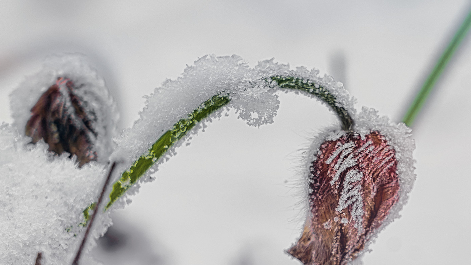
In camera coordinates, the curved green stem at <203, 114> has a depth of 8.7 cm.
